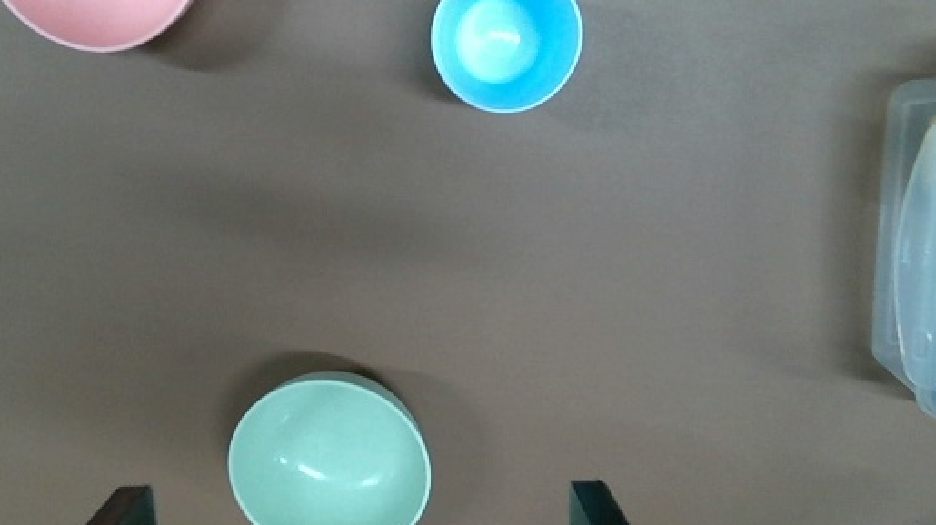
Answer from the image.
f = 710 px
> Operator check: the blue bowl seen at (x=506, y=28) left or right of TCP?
right
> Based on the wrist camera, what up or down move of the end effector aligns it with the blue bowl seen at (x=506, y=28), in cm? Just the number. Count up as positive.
15.5
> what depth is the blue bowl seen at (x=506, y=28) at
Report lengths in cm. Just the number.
43.1
